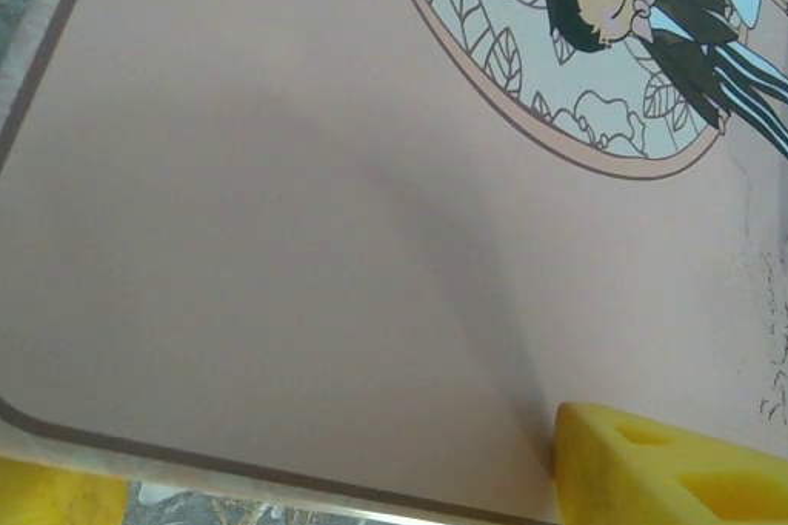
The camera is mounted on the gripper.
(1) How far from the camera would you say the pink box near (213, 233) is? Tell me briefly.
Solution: It's about 2.7 in away.
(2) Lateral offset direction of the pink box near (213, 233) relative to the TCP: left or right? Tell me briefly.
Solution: That's left.
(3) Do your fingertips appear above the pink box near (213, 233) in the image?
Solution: No.
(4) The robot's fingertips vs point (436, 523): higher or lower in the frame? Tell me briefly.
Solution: In the frame, the robot's fingertips appear higher than point (436, 523).
